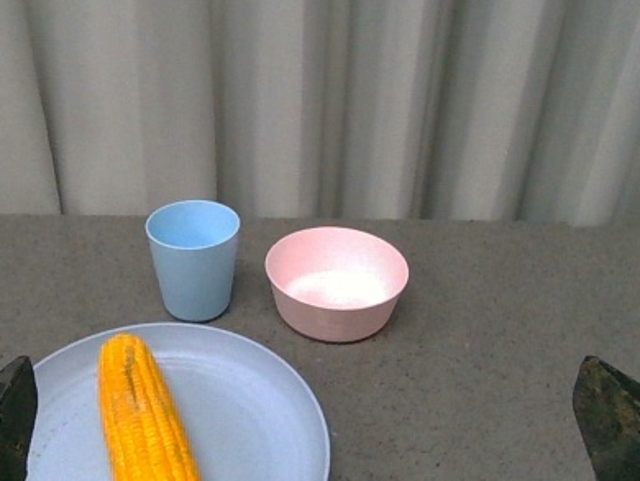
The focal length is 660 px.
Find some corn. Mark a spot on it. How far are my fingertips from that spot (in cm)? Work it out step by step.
Where the fingertips would meet: at (290, 373), depth ~ 10.0 cm
Corn: at (151, 460), depth ~ 37.1 cm
Forward = object depth - fingertip depth = 37.1 - 10.0 = 27.1 cm
Right of the fingertips ~ -5.7 cm
Down from the fingertips ~ 11.1 cm
Distance = sqrt(forward**2 + right**2 + down**2) = sqrt(27.1**2 + (-5.7)**2 + 11.1**2) = 29.8 cm
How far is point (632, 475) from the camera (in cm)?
8.6
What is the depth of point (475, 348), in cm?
52.9
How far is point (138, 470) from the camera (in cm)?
36.6
